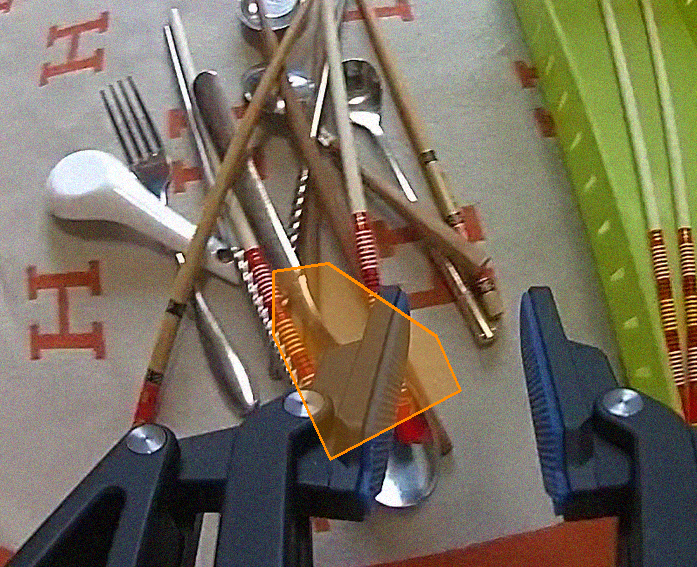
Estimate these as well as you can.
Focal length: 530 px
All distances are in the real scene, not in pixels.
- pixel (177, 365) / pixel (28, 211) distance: 11.6 centimetres.
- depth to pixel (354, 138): 21.8 centimetres.
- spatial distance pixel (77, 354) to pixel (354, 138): 16.2 centimetres.
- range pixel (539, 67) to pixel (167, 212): 18.8 centimetres.
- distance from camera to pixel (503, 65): 24.0 centimetres.
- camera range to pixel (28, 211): 24.2 centimetres.
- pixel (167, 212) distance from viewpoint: 22.4 centimetres.
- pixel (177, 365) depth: 22.1 centimetres.
